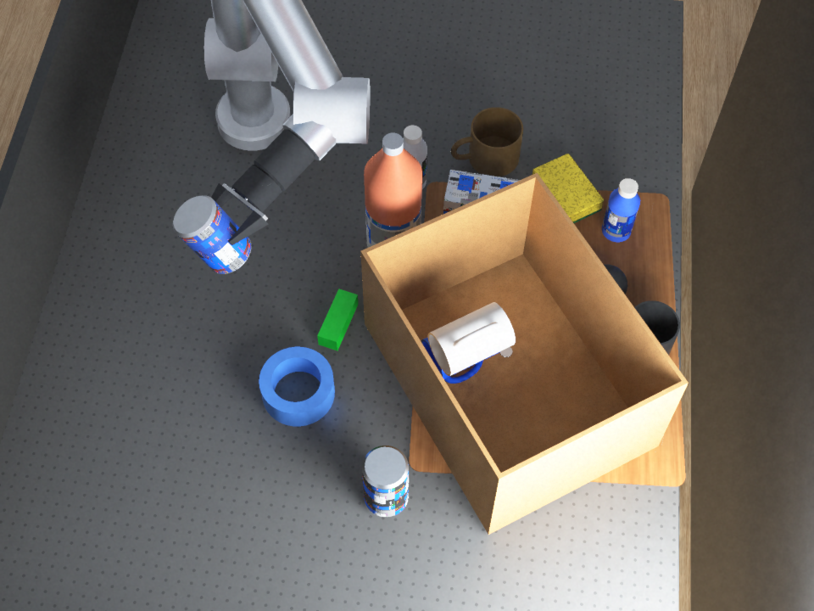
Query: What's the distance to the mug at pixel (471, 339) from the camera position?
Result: The estimated depth of the mug at pixel (471, 339) from the camera is 1.70 m.
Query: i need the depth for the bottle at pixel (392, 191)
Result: In camera coordinates, the bottle at pixel (392, 191) has a depth of 1.77 m.
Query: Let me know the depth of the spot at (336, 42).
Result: The image puts the spot at (336, 42) at a depth of 2.23 m.
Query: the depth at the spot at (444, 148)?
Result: The image puts the spot at (444, 148) at a depth of 2.11 m.
